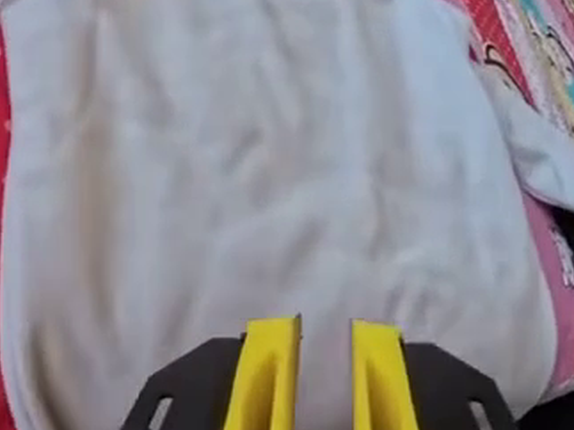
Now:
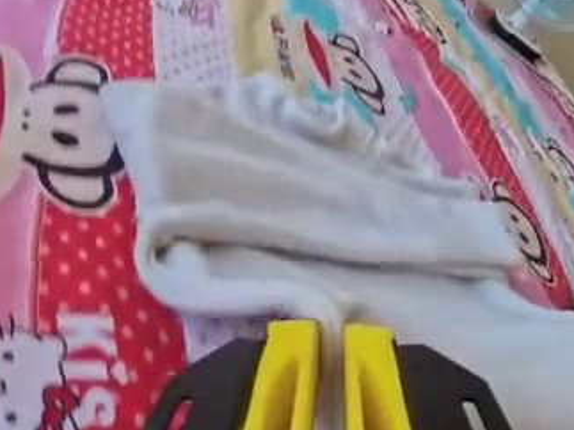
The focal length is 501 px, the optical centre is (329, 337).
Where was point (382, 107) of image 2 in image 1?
out of view
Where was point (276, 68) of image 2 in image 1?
out of view
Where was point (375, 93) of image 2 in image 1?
out of view
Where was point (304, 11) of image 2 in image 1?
out of view
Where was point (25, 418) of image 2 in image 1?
out of view
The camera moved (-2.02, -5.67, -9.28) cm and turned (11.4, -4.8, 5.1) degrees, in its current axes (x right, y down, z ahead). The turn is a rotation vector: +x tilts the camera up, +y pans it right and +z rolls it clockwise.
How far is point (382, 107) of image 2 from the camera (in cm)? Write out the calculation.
Match in image 1: out of view, so can't triangulate
Estimated depth ≈ 71.4 cm
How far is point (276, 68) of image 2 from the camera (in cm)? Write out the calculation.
Match in image 1: out of view, so can't triangulate
Estimated depth ≈ 59.3 cm
